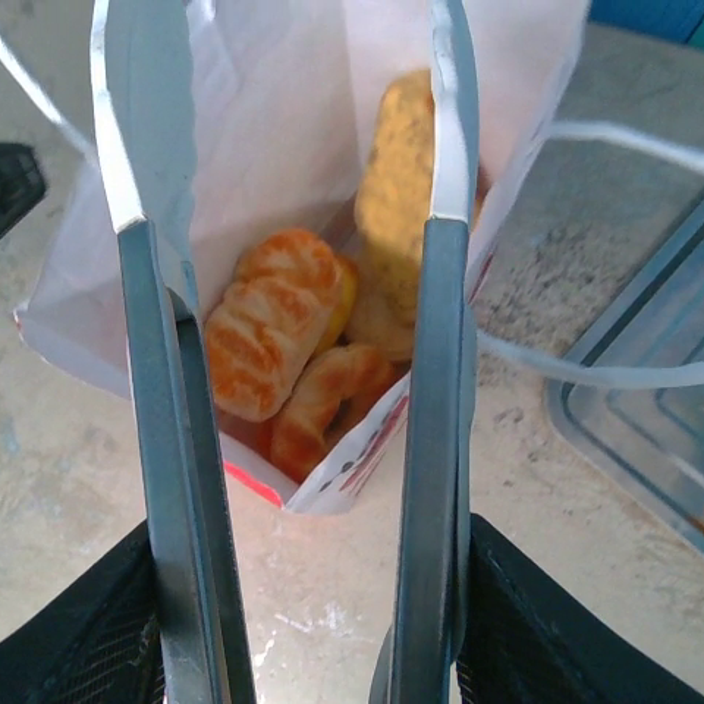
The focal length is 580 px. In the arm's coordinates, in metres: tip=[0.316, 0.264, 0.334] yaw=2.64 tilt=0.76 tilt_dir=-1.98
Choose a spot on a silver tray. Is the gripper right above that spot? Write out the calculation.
Silver tray: pixel (693, 345)
Where the gripper would land: (358, 519)
Gap right in the picture ≈ 0.245 m
Gap up in the picture ≈ 0.119 m
Picture right, in the arm's axes = (cos(yaw), sin(yaw)) = (cos(2.64), sin(2.64)) = (-0.877, 0.481)
Picture up, in the arm's axes = (-sin(yaw), cos(yaw)) = (-0.481, -0.877)
Move = gap right · picture right + gap up · picture up = 0.245 · (-0.877, 0.481) + 0.119 · (-0.481, -0.877) = (-0.272, 0.013) m
Goal = tip + move = (0.316, 0.264) + (-0.272, 0.013) = (0.044, 0.277) m
Distance to move = √((-0.272)² + 0.013²) = 0.272 m
Lined up (within 0.02 m)? 0.272 ≥ 0.02, so no
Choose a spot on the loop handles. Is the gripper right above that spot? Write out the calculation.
Loop handles: pixel (656, 367)
Where the gripper would land: (358, 519)
Gap right in the picture ≈ 0.217 m
Gap up in the picture ≈ 0.103 m
Picture right, in the arm's axes = (cos(yaw), sin(yaw)) = (cos(2.64), sin(2.64)) = (-0.877, 0.481)
Picture up, in the arm's axes = (-sin(yaw), cos(yaw)) = (-0.481, -0.877)
Move = gap right · picture right + gap up · picture up = 0.217 · (-0.877, 0.481) + 0.103 · (-0.481, -0.877) = (-0.240, 0.014) m
Goal = tip + move = (0.316, 0.264) + (-0.240, 0.014) = (0.076, 0.278) m
Distance to move = √((-0.240)² + 0.014²) = 0.240 m
Lined up (within 0.02 m)? 0.240 ≥ 0.02, so no
